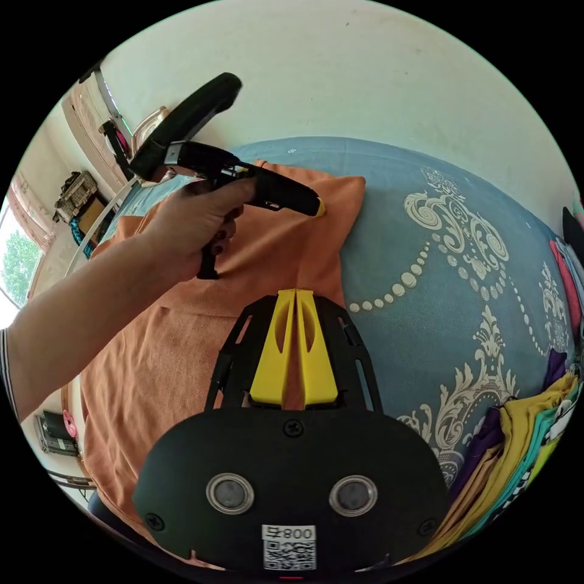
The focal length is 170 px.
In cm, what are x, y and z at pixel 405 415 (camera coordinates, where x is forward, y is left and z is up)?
(12.5, -11.2, -11.9)

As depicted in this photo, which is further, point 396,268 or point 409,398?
point 396,268

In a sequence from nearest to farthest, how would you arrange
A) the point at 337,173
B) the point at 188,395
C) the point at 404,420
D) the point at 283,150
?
the point at 404,420 → the point at 188,395 → the point at 337,173 → the point at 283,150

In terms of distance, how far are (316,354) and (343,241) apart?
0.556ft

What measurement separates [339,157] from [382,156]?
0.119m

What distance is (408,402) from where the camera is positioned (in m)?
0.130

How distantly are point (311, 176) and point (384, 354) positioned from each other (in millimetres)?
316

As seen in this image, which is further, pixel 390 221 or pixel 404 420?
pixel 390 221

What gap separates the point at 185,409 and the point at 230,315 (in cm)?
13.6

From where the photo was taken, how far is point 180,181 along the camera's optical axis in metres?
0.465

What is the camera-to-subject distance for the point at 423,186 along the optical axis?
249 millimetres

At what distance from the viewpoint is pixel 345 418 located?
47 millimetres

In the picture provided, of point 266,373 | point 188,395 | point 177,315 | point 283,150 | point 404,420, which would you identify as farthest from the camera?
point 283,150

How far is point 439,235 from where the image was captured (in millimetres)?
200

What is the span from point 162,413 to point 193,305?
0.163 metres

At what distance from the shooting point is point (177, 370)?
18.0cm

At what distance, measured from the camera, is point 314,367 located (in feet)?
0.231

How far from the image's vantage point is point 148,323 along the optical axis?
22.6 centimetres

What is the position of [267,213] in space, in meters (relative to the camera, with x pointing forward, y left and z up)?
(0.251, 0.043, 0.132)

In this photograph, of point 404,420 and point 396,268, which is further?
point 396,268

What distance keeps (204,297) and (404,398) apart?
0.266 meters

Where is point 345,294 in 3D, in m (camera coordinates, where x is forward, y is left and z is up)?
(0.192, -0.058, 0.002)

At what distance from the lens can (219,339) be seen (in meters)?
0.191
